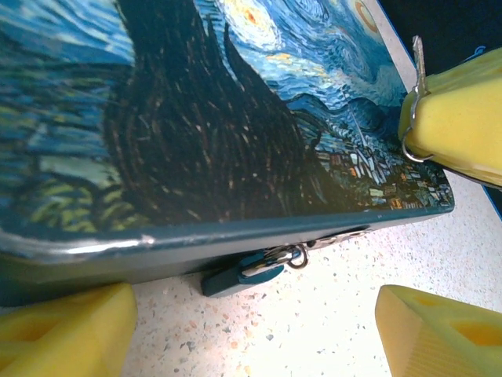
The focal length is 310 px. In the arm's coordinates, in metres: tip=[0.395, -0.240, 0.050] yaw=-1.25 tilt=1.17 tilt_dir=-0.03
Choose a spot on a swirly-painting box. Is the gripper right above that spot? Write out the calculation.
Swirly-painting box: at (197, 118)
Going straight down, the gripper lands at: (194, 316)
Error right in the image: about -0.041 m
Error up in the image: about 0.024 m
Image right, in the arm's axes = (cos(yaw), sin(yaw)) = (cos(-1.25), sin(-1.25)) = (0.315, -0.949)
Image up, in the arm's axes = (-sin(yaw), cos(yaw)) = (0.949, 0.315)
Move = error right * image right + error up * image up = -0.041 * (0.315, -0.949) + 0.024 * (0.949, 0.315) = (0.010, 0.046) m
Goal = tip + move = (0.395, -0.240) + (0.010, 0.046) = (0.405, -0.194) m
Length of the move = sqrt(0.010^2 + 0.046^2) = 0.047 m
Lined up (within 0.02 m)? 0.047 >= 0.02, so no
